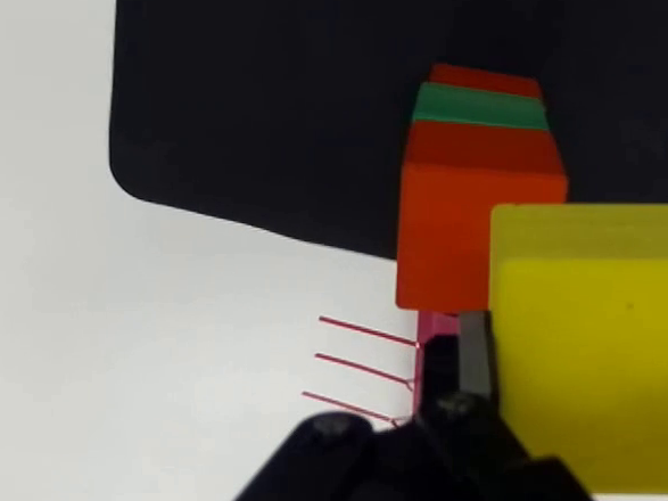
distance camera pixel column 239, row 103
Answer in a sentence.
The camera sees pixel column 239, row 103 at a depth of 40.7 centimeters.
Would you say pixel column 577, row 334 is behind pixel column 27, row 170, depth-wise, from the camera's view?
no
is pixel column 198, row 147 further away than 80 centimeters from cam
no
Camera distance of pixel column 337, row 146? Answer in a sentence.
Pixel column 337, row 146 has a depth from the camera of 40.7 centimeters.
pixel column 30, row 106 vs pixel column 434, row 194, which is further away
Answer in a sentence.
Looking at pixel column 30, row 106 and pixel column 434, row 194, the one further back is pixel column 30, row 106.
